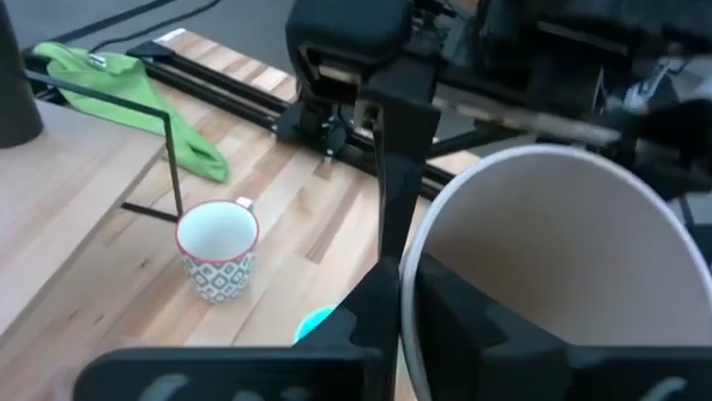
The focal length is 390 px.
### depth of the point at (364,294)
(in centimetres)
7.8 centimetres.

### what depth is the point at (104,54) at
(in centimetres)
64.3 centimetres.

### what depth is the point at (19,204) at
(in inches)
13.3 inches.

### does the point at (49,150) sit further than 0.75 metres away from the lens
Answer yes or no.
No.

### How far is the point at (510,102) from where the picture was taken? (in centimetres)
14.6 centimetres.

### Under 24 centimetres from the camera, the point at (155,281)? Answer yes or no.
No.

